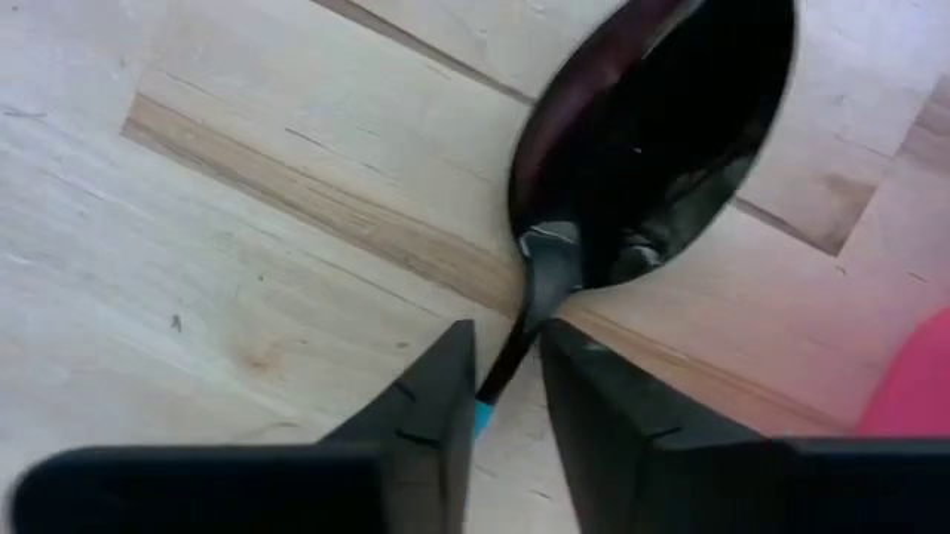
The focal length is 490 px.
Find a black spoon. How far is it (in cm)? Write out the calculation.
Location: (641, 141)
Edge pixels: (527, 123), (681, 252)
Size in the image = sqrt((681 - 527)**2 + (252 - 123)**2) = 201 px
True size ~ 4.2 cm
Depth = focal length * true size / size in the image = 490 * 4.2 / 201 = 10.2 cm
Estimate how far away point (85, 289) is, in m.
0.110
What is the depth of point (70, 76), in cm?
10.3
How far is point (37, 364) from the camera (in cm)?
11.2
